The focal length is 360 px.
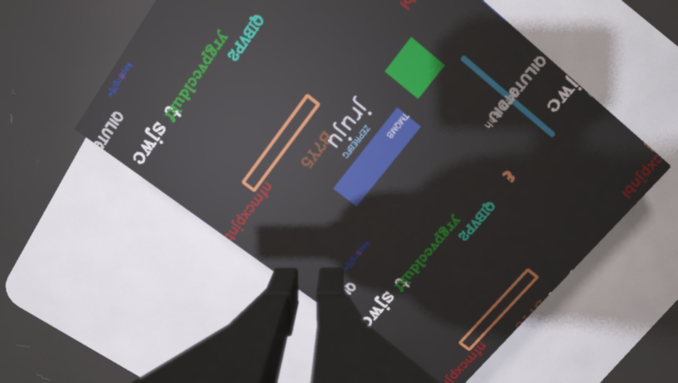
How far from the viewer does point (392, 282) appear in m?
0.183

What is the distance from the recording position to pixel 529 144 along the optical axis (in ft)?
0.558

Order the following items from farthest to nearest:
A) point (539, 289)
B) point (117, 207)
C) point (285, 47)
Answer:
point (117, 207) > point (539, 289) > point (285, 47)

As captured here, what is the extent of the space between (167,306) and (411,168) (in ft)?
0.542

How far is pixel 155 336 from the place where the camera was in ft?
0.725

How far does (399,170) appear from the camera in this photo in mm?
173

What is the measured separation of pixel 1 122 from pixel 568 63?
12.14 inches

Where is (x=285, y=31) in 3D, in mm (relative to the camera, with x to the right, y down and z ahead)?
(-24, -72, 162)

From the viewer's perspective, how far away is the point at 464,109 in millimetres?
167

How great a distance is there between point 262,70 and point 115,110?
0.235 feet

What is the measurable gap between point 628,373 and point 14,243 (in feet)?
1.242

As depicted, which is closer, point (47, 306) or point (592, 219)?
point (592, 219)

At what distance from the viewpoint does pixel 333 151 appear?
0.171 metres

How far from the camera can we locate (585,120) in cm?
16.8

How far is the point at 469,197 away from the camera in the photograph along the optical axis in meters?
0.175

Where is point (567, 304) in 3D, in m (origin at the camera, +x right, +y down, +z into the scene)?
(0.136, 0.068, 0.216)

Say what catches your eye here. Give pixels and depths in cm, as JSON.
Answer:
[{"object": "book", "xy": [378, 155], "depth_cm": 17.1}]

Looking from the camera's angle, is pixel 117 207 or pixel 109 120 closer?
pixel 109 120
